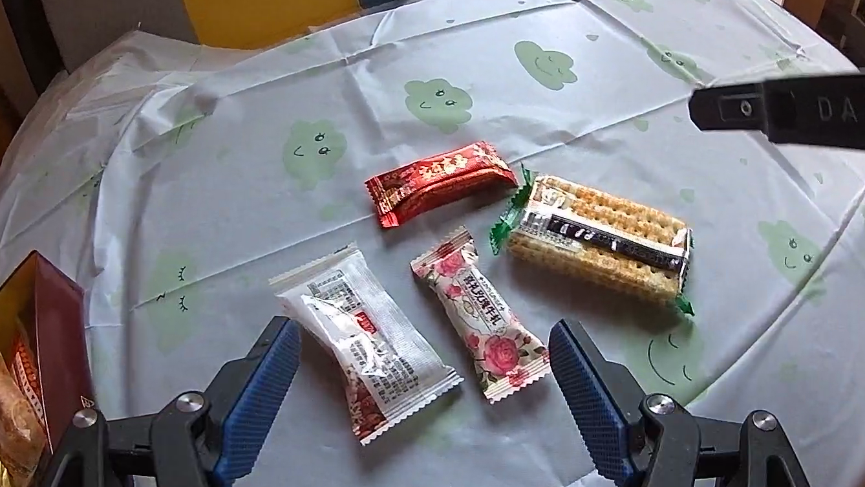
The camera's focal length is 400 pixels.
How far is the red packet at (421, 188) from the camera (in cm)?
22.5
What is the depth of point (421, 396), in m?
0.15
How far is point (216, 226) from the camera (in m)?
0.23
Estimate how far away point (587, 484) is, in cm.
12.4
